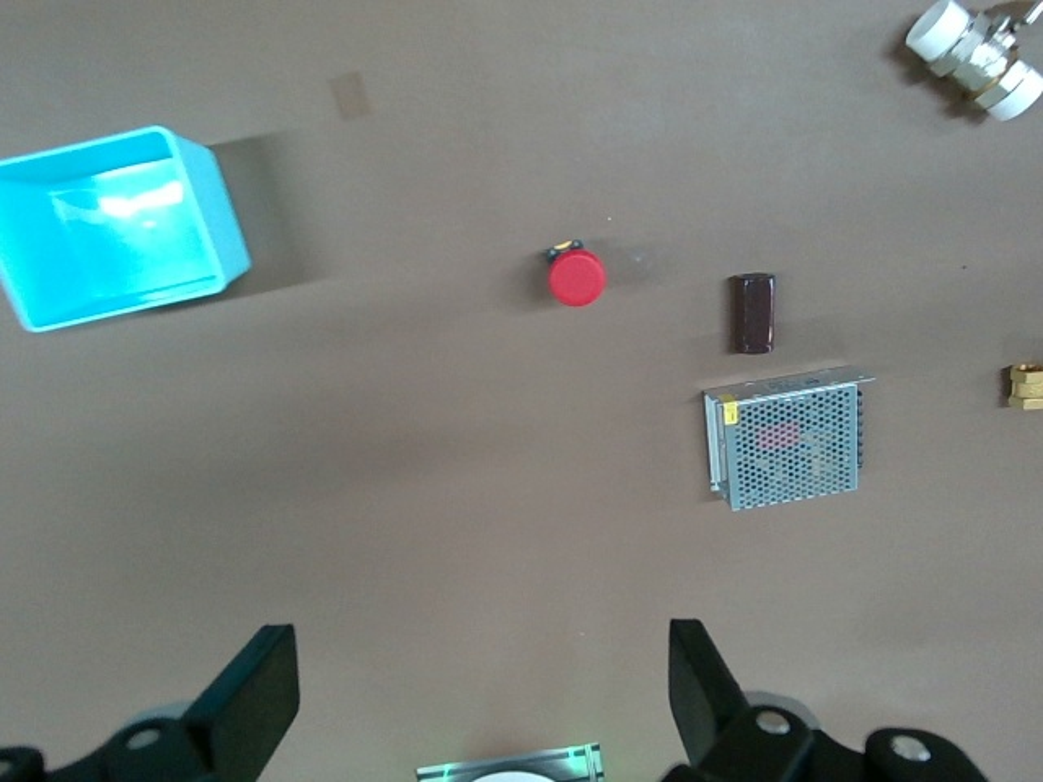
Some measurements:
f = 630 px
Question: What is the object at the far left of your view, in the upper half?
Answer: A bright blue plastic bin

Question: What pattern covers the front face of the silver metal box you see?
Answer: A grid of small round holes

Question: Judging by the image, how wide do you think the red button at (576, 277) is? Tell me briefly.
Answer: Maybe 4.1 cm.

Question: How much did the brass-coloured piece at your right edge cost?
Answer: I can't tell its price from a photo.

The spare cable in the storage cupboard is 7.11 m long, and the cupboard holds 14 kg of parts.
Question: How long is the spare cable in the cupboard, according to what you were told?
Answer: The spare cable is 7.11 m long.

Question: What distance separates the cyan bin at (114, 227) from the camera? Tell me briefly.
Answer: 48.6 cm from the camera.

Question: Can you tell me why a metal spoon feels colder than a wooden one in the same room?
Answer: Metal conducts heat away from your hand faster than wood does.

